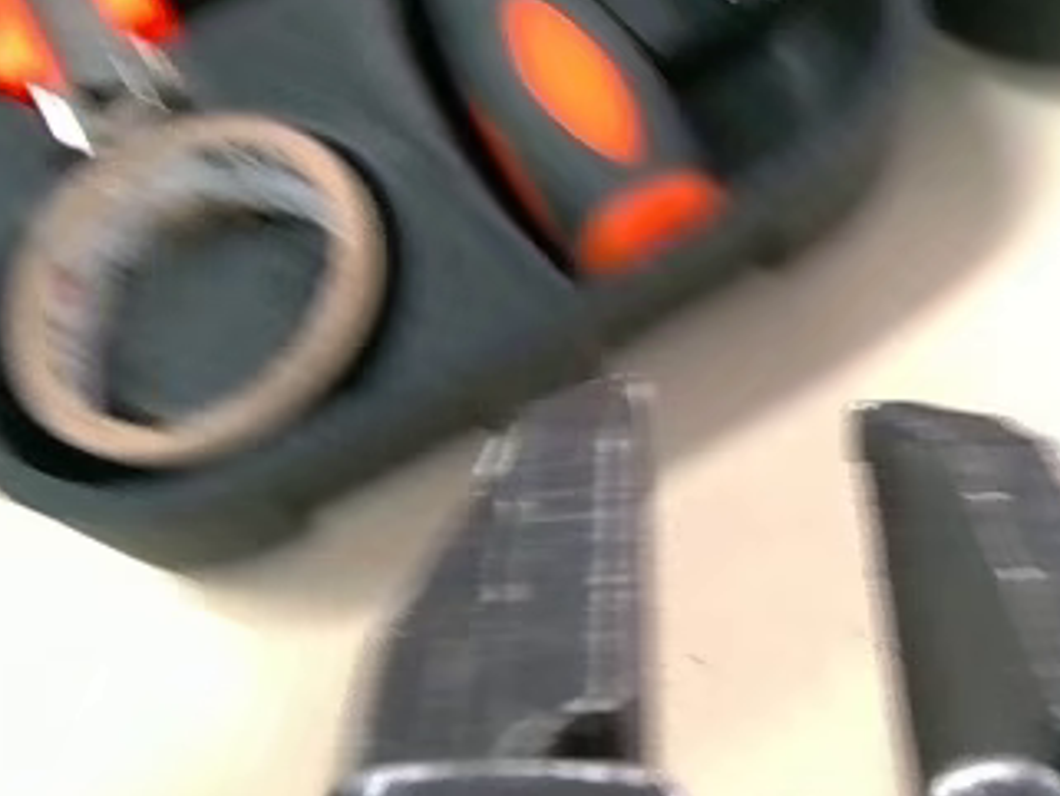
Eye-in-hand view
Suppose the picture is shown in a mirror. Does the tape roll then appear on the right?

yes

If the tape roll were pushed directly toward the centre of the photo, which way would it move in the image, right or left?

right

